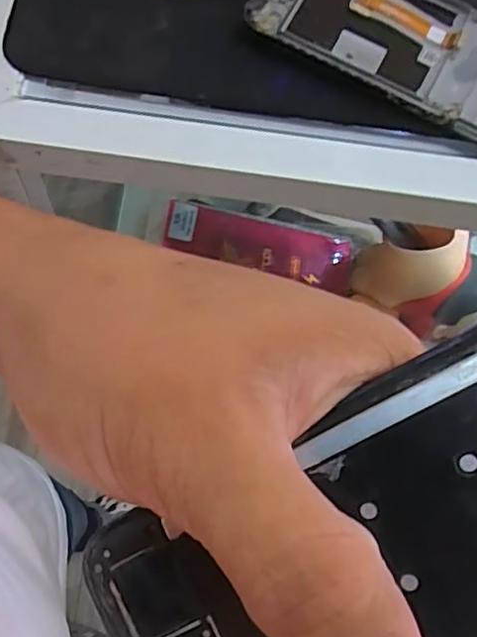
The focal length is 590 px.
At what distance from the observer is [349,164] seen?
329 millimetres

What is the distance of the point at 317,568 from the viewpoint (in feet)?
0.294

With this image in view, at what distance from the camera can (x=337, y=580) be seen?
89 millimetres

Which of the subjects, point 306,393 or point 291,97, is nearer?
point 306,393

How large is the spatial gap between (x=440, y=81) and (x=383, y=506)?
0.928 feet

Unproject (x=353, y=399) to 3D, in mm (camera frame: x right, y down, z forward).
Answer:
(23, 17, 121)

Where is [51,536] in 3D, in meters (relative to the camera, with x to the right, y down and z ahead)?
(-0.157, 0.184, 0.460)

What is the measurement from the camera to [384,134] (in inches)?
13.15

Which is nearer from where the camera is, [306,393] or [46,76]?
[306,393]

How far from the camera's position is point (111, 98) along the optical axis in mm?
326

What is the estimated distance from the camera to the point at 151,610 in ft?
0.390

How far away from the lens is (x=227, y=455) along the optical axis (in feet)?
0.323

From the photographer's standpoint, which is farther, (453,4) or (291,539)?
(453,4)

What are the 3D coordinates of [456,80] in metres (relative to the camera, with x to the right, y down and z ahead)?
(0.109, -0.117, 0.343)

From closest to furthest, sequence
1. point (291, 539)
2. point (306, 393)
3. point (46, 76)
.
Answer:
point (291, 539) → point (306, 393) → point (46, 76)

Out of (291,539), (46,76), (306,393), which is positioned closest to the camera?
(291,539)

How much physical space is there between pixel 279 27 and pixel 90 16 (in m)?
0.103

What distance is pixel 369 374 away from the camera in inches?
4.81

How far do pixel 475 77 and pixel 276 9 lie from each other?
109 millimetres

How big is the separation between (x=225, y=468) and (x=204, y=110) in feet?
0.873

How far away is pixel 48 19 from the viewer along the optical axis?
1.122 ft

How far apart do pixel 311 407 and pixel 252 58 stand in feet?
0.865

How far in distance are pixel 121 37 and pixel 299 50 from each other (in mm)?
96
